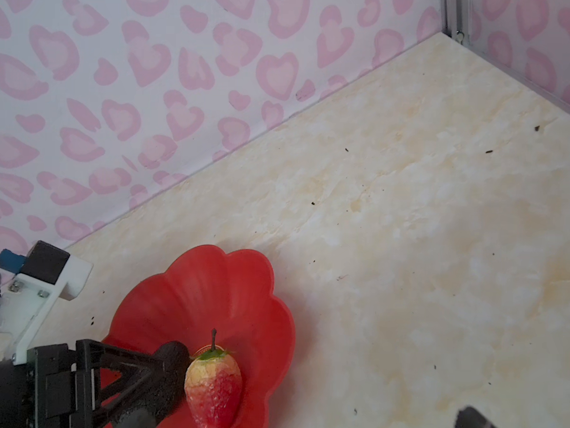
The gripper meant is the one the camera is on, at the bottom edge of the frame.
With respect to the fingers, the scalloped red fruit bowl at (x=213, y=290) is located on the left.
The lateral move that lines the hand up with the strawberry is 0.075 m left.
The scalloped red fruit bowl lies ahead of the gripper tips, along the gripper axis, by 0.261 m.
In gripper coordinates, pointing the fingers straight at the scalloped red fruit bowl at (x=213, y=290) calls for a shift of 0.101 m left and 0.132 m down.
